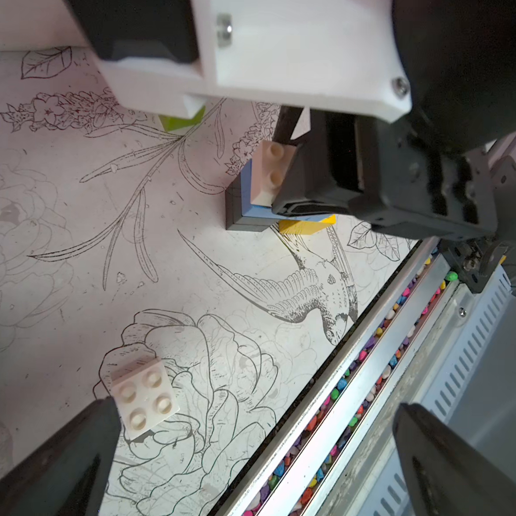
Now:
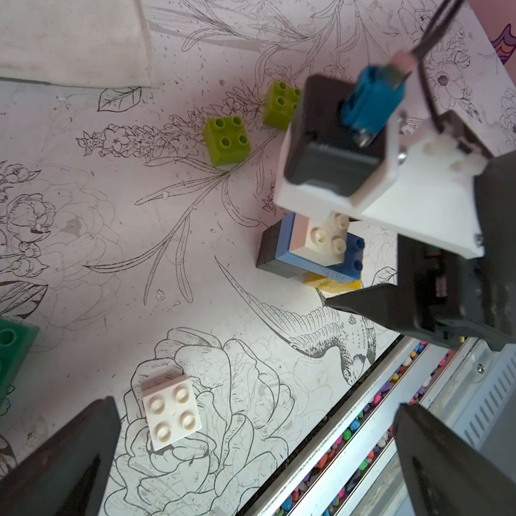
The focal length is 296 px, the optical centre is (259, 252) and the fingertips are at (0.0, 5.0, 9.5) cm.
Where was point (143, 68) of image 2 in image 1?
[70, 23]
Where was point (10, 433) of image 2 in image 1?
out of view
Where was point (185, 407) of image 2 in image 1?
[159, 391]
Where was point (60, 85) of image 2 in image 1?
out of view
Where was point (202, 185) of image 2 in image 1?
[155, 153]
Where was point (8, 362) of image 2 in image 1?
out of view
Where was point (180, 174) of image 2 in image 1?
[128, 143]
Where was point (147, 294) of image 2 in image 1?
[106, 278]
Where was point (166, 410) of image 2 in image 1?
[138, 397]
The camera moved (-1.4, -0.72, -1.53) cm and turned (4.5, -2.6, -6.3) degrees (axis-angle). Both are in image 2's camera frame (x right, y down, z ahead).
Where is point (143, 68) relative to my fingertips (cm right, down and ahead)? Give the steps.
In image 1: (70, 23)
Lens distortion: small, but non-square pixels can throw off triangulation
Depth by eye ≈ 24.5 cm
Right of the camera ≈ -9.5 cm
Down from the camera ≈ -14.3 cm
Offset = (right, down, depth) - fingertips = (-9.5, -14.3, 24.5) - (0.0, 5.0, 9.5) = (-9.5, -19.3, 15.0) cm
Is that point where the fingertips would close? no
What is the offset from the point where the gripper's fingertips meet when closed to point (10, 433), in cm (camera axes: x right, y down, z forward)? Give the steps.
In image 1: out of view, so can't triangulate
Depth by eye ≈ 17.5 cm
Right of the camera ≈ -14.7 cm
Down from the camera ≈ 10.1 cm
Offset = (right, down, depth) - fingertips = (-14.7, 10.1, 17.5) - (0.0, 5.0, 9.5) = (-14.7, 5.1, 8.0) cm
Is that point where the fingertips would close? no
